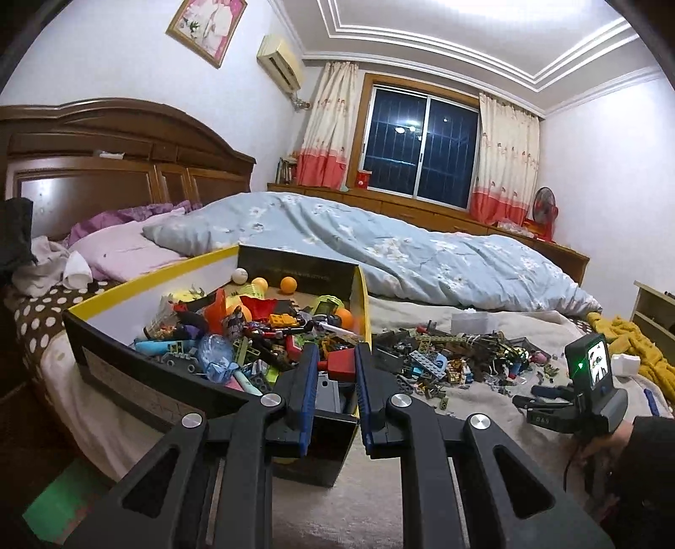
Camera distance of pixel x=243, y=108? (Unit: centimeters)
158.6 cm
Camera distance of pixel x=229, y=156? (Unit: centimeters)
156.1 cm
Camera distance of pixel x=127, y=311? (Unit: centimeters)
26.8 cm
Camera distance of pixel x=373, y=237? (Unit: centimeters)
87.5 cm
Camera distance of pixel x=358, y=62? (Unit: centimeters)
220.6 cm
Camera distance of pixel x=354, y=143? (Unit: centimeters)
262.1 cm
